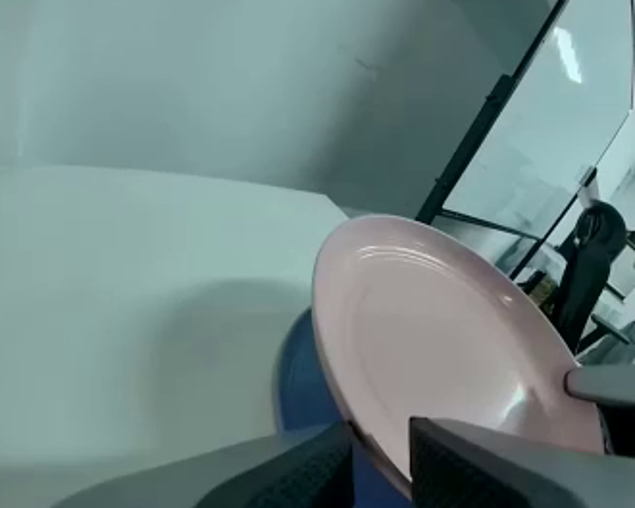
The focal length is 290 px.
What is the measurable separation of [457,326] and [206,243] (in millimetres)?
275

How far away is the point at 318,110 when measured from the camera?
67.8cm

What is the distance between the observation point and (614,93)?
0.719m

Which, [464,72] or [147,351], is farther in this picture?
[464,72]

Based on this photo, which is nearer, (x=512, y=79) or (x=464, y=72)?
(x=512, y=79)

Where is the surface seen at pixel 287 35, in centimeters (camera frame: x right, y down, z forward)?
(-7.7, -44.6, 53.7)

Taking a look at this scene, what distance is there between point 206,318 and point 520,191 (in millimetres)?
956

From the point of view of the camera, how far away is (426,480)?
0.076 meters

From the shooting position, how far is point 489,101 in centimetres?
49.3

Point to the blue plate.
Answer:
(310, 393)

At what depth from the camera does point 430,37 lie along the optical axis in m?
0.653

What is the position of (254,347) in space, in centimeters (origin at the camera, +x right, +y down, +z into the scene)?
(-5.4, 7.6, 23.7)

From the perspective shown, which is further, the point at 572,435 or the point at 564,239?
the point at 564,239

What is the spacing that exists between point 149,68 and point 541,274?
289.2cm

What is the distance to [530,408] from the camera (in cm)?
15.7

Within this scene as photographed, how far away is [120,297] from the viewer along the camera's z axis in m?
0.225

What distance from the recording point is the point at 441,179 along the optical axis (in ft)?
1.909

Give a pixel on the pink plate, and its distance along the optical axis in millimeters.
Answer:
(455, 347), 173 millimeters

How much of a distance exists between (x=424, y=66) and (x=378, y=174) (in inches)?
13.67
